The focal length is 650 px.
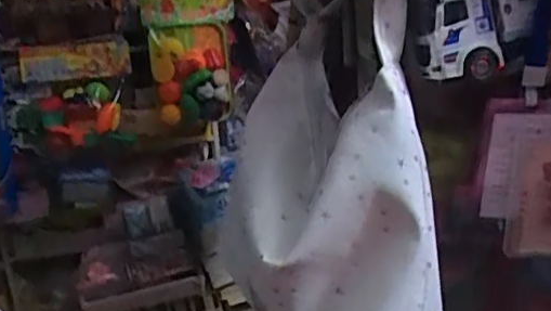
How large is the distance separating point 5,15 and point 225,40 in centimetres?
47.9

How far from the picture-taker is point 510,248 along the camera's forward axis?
0.60 m

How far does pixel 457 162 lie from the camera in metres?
0.62

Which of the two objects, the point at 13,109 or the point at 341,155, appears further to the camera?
the point at 13,109

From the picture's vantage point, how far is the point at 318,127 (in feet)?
2.19

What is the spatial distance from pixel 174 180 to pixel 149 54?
323mm

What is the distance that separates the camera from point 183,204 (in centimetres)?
158.1

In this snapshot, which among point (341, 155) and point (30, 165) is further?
point (30, 165)

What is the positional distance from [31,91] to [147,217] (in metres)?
0.41

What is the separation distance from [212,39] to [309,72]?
0.79 meters

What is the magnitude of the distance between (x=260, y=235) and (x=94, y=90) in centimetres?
97.0

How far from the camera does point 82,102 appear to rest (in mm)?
1458

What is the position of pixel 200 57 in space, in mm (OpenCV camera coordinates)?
(-167, -218, 1448)

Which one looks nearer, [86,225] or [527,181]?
[527,181]

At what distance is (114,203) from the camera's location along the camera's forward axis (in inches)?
62.02

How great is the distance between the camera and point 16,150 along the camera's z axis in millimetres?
1464

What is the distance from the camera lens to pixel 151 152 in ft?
5.11

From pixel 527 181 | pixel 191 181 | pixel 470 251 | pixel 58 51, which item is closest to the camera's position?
pixel 527 181

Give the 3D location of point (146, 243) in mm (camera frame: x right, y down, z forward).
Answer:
(-319, 217, 1612)

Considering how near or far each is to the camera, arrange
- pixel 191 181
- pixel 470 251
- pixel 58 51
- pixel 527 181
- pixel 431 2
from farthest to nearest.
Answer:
1. pixel 191 181
2. pixel 58 51
3. pixel 470 251
4. pixel 527 181
5. pixel 431 2

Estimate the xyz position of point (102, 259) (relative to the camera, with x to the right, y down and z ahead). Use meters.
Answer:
(-0.409, 0.245, 1.539)

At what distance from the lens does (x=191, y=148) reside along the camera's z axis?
159.9 cm

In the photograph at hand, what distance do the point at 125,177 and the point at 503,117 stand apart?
117.4 centimetres
